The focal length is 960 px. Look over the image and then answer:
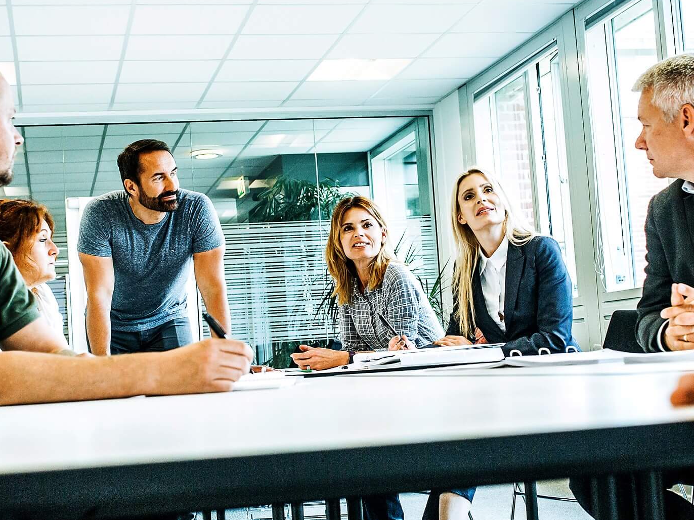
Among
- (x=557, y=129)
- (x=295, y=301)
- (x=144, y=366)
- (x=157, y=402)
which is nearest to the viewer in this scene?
(x=157, y=402)

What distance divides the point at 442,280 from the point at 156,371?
634cm

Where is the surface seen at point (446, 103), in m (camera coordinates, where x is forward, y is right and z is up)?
(7.46, 0.77, 1.21)

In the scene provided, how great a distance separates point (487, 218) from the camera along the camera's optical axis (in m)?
3.42

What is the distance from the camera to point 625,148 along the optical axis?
5.43 meters

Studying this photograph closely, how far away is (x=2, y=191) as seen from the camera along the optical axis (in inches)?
296

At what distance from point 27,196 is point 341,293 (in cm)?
438

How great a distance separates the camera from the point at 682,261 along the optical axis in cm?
227

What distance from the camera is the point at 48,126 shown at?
280 inches

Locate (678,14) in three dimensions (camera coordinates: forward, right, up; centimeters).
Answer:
(493, 170, 126)

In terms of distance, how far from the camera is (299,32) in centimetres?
564

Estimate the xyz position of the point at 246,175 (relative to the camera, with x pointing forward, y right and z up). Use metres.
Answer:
(7.58, -0.79, 0.66)

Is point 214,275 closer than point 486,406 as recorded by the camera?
No

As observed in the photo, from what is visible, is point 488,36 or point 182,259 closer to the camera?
point 182,259

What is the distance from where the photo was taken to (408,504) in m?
4.73

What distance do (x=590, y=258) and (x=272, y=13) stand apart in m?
2.32

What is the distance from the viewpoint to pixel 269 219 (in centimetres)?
754

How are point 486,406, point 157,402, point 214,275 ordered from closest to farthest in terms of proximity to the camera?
point 486,406, point 157,402, point 214,275

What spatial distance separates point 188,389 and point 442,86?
6081 mm

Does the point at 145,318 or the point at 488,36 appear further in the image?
the point at 488,36

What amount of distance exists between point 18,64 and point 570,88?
10.9ft

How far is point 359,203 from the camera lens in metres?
3.85

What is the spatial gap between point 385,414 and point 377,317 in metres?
3.11
